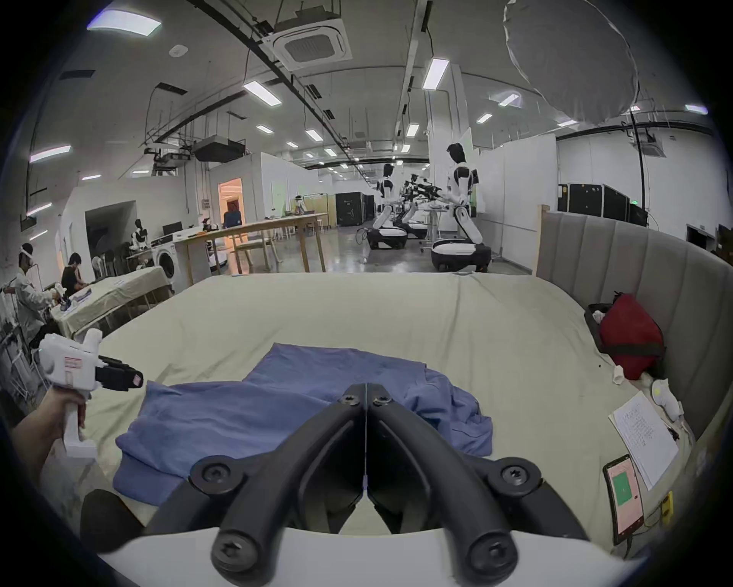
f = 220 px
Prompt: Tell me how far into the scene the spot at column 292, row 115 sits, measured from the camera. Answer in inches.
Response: 218.6 in.

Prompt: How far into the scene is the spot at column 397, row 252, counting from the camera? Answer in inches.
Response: 145.4 in.

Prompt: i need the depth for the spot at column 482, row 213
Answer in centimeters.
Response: 318.9 cm.

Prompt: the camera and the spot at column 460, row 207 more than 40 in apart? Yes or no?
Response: Yes.

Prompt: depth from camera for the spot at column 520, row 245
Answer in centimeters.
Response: 239.9 cm.

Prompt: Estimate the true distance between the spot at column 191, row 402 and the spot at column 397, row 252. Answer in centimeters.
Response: 363.0 cm.

